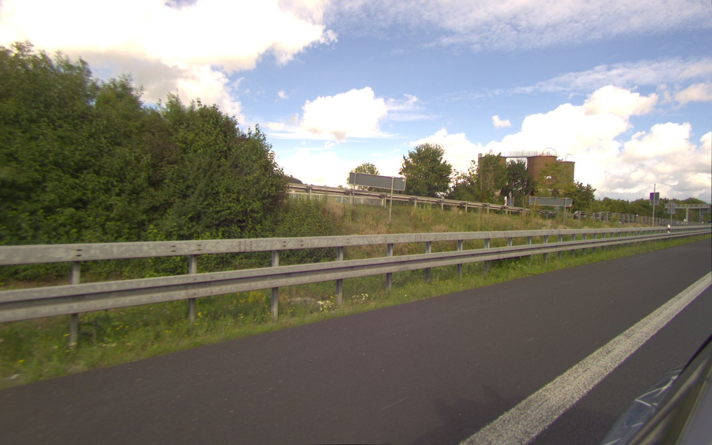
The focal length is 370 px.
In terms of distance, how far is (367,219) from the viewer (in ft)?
46.6

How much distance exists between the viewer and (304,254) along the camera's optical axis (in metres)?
9.83

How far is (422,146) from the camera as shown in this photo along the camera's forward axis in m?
41.7

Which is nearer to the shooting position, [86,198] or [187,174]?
[86,198]

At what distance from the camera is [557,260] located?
13.5 m

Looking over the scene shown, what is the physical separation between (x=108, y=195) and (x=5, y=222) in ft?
5.03

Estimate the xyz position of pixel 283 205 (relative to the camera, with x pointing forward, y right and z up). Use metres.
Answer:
(11.60, -2.13, 0.37)

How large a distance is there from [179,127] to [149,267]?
366 centimetres

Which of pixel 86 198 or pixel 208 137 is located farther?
pixel 208 137

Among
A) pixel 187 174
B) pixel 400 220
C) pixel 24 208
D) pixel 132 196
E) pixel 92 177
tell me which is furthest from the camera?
pixel 400 220

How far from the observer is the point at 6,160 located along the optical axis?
6.39 metres

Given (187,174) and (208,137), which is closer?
(187,174)

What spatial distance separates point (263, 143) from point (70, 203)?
15.1 ft

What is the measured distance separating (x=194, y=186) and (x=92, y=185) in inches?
78.3

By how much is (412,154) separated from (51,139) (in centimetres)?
3875

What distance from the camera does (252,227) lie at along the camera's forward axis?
9310 millimetres

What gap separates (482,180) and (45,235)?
161ft

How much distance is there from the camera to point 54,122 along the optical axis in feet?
23.1

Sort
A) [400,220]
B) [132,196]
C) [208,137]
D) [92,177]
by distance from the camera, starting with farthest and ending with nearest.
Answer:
[400,220] → [208,137] → [132,196] → [92,177]

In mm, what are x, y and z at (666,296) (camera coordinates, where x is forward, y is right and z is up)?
(7158, 6133, -1468)

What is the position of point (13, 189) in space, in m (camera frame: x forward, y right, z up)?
(6.50, -5.96, 0.49)

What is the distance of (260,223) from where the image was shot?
9.90 meters

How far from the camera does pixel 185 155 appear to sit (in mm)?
8870
